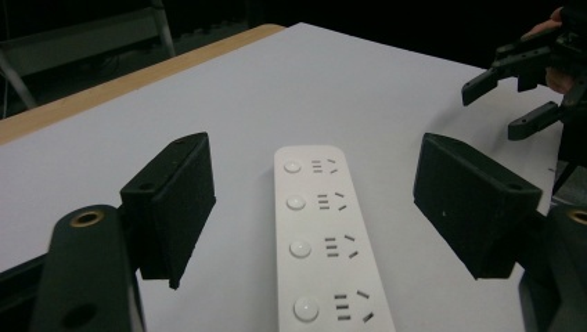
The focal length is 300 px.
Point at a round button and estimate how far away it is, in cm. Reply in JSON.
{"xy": [306, 310], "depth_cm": 18.0}
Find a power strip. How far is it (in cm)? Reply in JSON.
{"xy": [331, 293], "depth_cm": 18.9}
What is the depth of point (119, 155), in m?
0.331
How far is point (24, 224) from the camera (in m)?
0.260
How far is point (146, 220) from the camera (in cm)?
7.4
